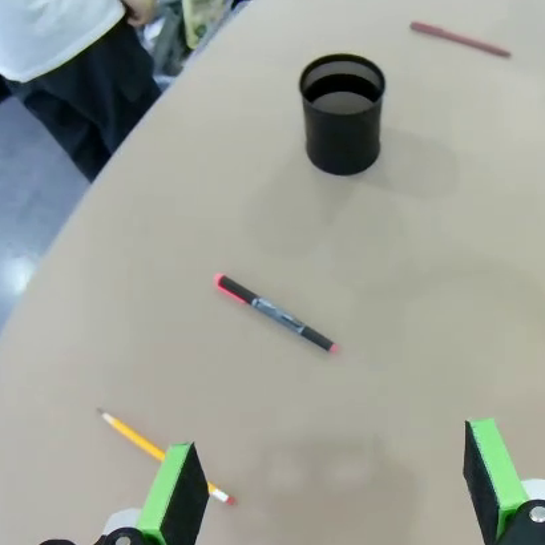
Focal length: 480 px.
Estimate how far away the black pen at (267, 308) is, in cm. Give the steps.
True size ≈ 13.8 cm
Endpoints: (214, 278), (337, 349)
Size in pixels = sqrt((337 - 214)^2 + (349 - 278)^2) = 142 px
Depth = focal length * true size / size in pixels = 480 * 13.8 / 142 = 46.6 cm
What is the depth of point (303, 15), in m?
0.589
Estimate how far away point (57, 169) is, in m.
1.683
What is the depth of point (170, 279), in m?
0.474
